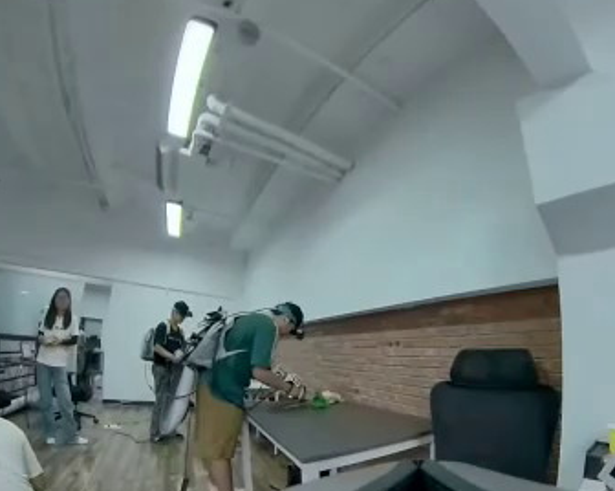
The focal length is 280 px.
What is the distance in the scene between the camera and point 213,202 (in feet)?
14.408

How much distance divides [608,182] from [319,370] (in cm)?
254.1

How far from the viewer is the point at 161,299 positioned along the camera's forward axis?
5217 millimetres

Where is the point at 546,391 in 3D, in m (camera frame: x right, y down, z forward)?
(0.836, 0.497, 0.643)

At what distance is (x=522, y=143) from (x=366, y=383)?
1.773 metres

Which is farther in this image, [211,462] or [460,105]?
[460,105]

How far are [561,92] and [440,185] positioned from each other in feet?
2.632

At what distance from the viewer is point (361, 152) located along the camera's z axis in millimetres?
2533

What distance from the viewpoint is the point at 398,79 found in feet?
6.652

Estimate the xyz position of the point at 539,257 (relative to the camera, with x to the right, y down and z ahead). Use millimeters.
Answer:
(859, -5, 820)

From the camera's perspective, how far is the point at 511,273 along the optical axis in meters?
0.911

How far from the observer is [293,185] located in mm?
3689

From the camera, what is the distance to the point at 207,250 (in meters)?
5.782

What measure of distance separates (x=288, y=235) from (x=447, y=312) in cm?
273.9

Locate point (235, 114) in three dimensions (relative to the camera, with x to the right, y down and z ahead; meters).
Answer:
(-0.592, -1.016, 2.280)

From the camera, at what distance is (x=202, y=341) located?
5.218 ft

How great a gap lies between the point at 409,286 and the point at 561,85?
119.7 cm

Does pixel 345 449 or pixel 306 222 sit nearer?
pixel 345 449

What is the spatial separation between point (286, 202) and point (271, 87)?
1.713 meters

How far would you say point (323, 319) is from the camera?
2.418 meters

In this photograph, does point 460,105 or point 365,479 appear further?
point 460,105

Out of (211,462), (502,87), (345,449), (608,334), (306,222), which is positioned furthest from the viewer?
(306,222)

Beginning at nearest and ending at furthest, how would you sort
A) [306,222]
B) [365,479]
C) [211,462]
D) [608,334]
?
[365,479]
[608,334]
[211,462]
[306,222]
